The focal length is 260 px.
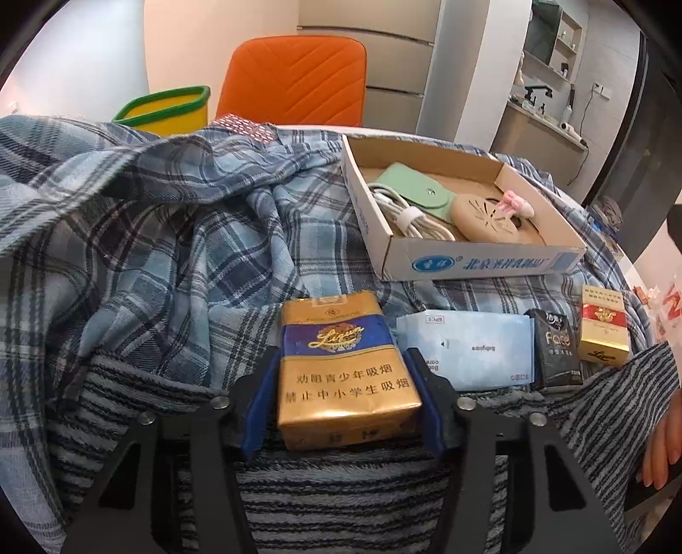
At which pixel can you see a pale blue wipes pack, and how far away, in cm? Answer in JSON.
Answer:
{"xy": [469, 350], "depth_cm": 11.9}

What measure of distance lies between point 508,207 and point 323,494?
324mm

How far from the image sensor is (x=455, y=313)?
0.13 meters

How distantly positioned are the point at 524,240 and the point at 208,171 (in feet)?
1.06

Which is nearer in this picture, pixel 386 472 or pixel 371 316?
pixel 386 472

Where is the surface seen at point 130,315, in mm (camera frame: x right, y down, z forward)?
(-106, 16, 101)

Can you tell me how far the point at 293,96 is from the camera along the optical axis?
488 millimetres

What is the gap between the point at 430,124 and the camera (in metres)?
1.27

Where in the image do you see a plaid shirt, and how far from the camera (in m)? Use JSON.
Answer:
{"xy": [171, 213], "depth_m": 0.182}

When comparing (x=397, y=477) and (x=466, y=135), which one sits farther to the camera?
(x=466, y=135)

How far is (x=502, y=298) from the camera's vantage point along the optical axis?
187 millimetres

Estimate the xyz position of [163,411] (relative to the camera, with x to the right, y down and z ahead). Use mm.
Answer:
(-72, 52, 80)

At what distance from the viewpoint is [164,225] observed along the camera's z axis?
0.17 metres

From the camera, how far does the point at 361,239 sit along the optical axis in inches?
7.86

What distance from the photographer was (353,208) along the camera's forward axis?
0.786 feet

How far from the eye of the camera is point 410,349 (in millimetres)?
109

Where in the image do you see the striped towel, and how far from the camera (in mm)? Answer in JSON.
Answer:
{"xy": [341, 490], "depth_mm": 71}

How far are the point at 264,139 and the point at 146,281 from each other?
10.54 inches

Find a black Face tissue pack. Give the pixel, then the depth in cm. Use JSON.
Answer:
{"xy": [556, 354], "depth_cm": 13.3}

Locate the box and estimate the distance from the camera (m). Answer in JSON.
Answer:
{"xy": [482, 260], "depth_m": 0.169}

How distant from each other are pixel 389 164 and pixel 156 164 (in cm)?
25.2

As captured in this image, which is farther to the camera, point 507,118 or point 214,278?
point 507,118
